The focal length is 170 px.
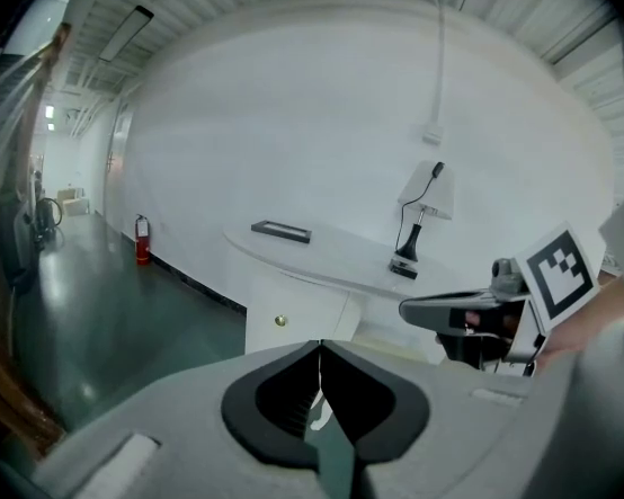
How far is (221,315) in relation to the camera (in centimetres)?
106.3

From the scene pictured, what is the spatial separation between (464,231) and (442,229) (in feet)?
0.420

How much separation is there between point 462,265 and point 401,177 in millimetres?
545

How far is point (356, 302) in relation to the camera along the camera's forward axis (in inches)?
15.90

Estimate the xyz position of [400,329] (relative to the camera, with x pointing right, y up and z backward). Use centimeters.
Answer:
(50.0, -45.4, -83.3)

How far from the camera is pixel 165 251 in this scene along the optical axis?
4.225 ft

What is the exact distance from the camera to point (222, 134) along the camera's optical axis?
93.2cm

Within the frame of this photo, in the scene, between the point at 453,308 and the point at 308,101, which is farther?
the point at 308,101

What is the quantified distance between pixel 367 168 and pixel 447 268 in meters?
0.628

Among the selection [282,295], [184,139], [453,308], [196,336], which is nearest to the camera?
[453,308]

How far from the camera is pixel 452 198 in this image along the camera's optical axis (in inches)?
19.41

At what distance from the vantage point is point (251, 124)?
86.7 centimetres

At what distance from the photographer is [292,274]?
0.283 meters

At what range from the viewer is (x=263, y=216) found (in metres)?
0.940

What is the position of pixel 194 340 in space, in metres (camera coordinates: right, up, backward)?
(-0.704, -0.530, -0.822)

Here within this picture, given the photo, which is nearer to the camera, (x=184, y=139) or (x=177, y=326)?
(x=177, y=326)

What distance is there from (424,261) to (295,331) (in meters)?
0.582

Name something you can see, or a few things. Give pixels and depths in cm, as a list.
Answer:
- drawer (302, 310): 37.1 cm
